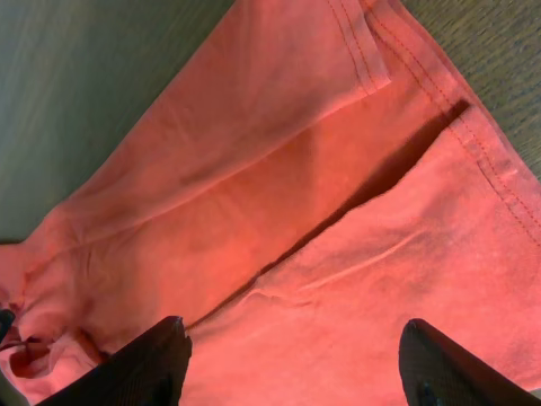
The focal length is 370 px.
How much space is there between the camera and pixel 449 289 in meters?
0.203

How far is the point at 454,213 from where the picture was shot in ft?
0.633

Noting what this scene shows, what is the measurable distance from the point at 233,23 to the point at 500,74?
0.162 meters

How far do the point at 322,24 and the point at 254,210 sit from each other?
0.129 m

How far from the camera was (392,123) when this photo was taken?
200 millimetres

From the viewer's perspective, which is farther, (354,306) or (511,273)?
(354,306)

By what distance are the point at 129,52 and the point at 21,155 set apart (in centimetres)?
20.8

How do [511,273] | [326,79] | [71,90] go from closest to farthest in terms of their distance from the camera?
[511,273] → [326,79] → [71,90]

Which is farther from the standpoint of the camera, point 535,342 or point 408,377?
point 535,342

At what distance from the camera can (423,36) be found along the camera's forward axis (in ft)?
0.600

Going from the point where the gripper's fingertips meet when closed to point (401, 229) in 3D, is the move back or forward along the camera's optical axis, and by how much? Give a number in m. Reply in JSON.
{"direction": "forward", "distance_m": 0.115}

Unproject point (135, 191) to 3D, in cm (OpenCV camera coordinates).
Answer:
(-11.7, -1.0, 32.6)

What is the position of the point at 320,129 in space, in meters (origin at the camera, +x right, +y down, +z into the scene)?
(0.031, -0.045, 0.224)

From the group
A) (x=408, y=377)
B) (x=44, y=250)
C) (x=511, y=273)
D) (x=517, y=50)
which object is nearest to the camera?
(x=408, y=377)

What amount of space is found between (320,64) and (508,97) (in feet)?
0.334

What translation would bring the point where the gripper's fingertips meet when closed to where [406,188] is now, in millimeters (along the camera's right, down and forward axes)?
(71, -43, 108)

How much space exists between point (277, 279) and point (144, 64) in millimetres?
193

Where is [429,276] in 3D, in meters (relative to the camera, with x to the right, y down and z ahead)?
(0.093, 0.043, 0.208)

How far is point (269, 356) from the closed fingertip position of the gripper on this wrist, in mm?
211

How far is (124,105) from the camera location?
310mm

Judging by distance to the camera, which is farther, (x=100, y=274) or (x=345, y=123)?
(x=100, y=274)

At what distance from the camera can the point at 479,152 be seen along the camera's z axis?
0.179m

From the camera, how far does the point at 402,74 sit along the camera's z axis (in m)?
0.192

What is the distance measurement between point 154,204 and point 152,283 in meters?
0.078

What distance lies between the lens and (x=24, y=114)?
0.391 m

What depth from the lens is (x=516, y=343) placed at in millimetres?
191

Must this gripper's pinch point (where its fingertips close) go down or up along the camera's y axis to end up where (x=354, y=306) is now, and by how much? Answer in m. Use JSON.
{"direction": "down", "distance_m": 0.034}
